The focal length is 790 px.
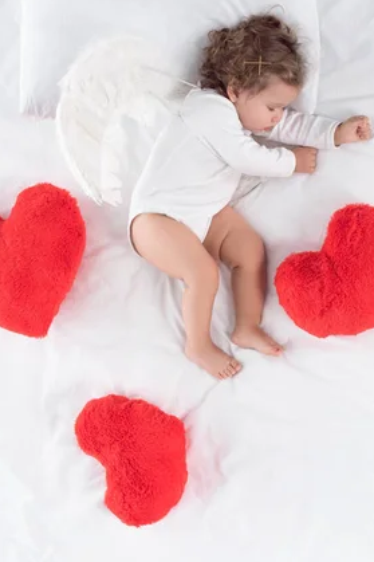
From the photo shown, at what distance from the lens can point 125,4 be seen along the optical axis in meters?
1.33

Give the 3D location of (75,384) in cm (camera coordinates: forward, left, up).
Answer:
(136, 19, -18)

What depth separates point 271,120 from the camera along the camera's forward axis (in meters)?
1.32

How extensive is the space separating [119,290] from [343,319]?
1.27 ft

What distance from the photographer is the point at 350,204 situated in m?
1.30

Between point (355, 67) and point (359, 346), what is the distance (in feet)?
1.57

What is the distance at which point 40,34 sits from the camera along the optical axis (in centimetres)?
136

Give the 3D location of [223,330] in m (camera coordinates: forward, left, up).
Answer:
(1.36, -0.06, -0.08)

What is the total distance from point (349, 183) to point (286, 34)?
0.27m

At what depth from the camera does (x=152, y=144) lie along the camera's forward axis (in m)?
1.38

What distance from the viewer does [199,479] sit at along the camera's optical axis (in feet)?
4.30

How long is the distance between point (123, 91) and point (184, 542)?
77 centimetres

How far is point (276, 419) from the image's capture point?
4.26 ft

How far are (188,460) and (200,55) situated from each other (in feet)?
2.23

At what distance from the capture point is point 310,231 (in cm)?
134

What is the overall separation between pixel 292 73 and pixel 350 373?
495mm

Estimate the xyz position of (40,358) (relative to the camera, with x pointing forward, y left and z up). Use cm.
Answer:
(138, 25, -13)

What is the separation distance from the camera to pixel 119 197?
1396mm
